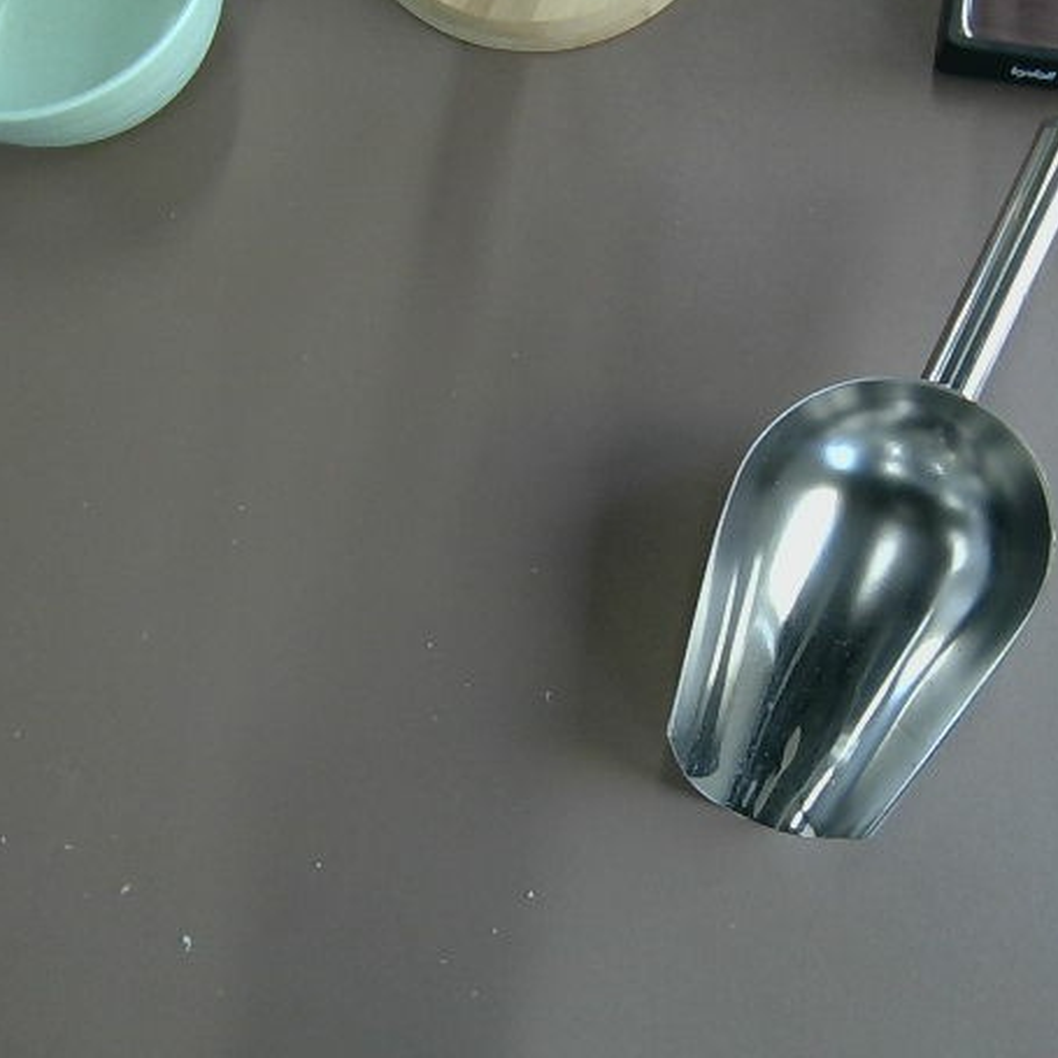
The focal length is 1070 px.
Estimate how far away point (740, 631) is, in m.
0.339
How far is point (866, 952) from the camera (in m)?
0.341
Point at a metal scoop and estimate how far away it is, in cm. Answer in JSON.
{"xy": [882, 540], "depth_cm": 34.5}
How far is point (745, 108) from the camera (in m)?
0.400
